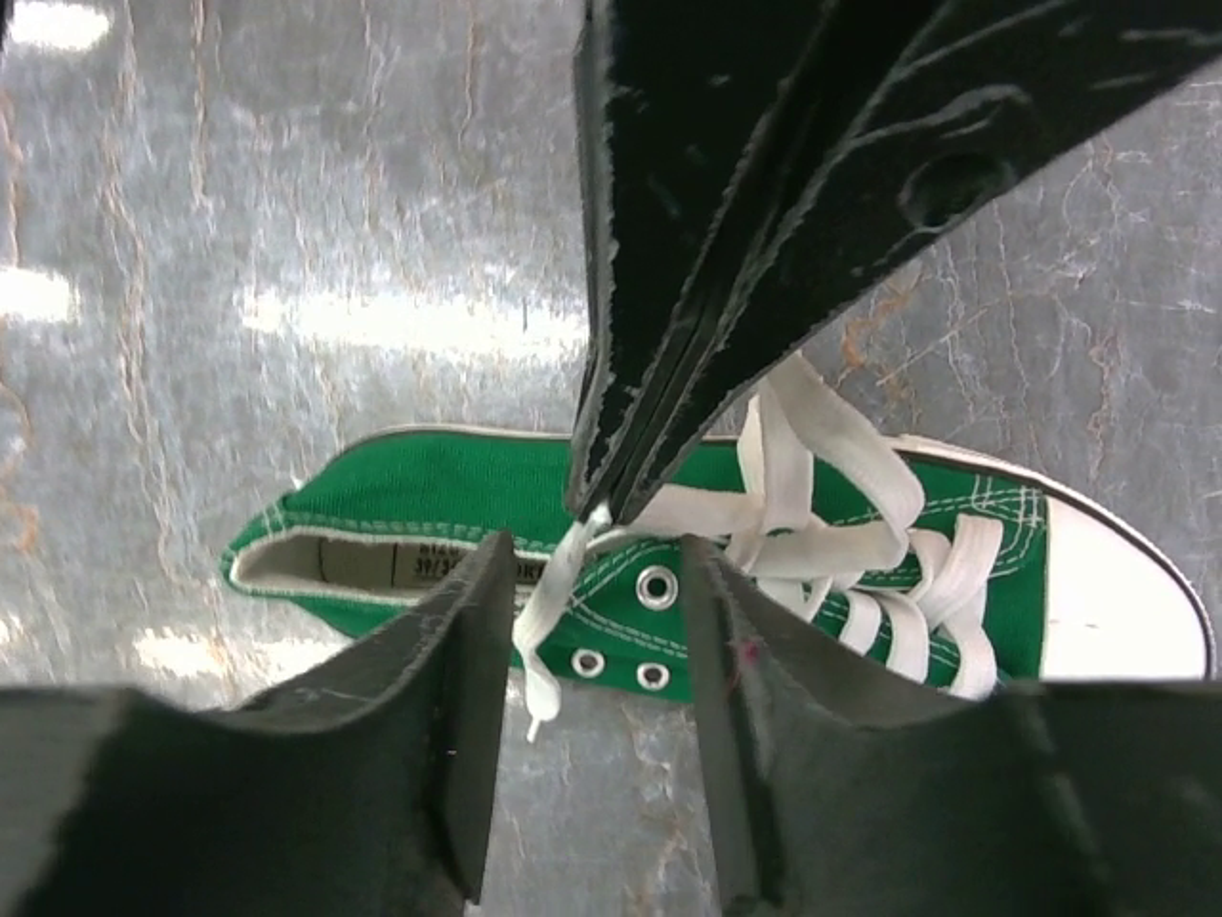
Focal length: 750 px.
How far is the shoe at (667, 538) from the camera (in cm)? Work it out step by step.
True span ≈ 23.1 cm
Edge pixels: (222, 562), (1110, 515)
Span in the image = √((1110 − 222)² + (562 − 515)²) = 889 px
Depth = focal length × true span ÷ span in the image = 750 × 23.1 ÷ 889 = 19.5 cm
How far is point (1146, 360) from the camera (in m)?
0.246
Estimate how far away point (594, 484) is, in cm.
12.1
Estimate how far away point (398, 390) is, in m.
0.241
